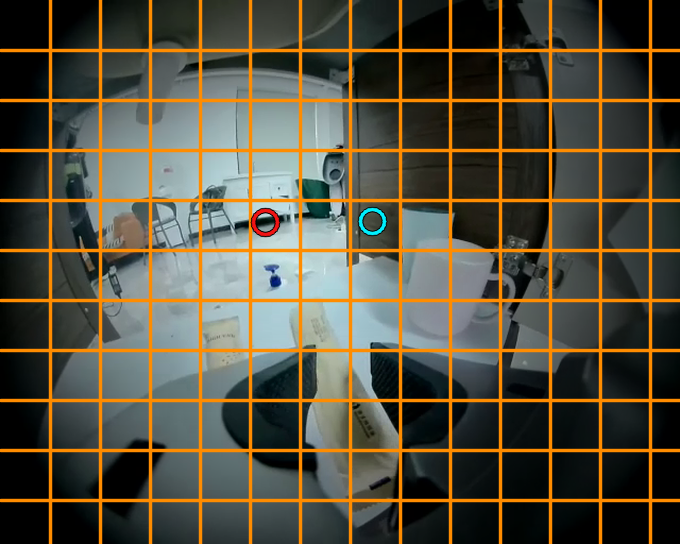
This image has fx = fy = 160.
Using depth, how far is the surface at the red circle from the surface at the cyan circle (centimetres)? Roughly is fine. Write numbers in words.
Two hundred sixty-seven centimetres
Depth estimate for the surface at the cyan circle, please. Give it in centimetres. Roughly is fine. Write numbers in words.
Forty centimetres
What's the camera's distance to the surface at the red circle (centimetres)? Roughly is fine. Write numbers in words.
Two hundred fifty-six centimetres
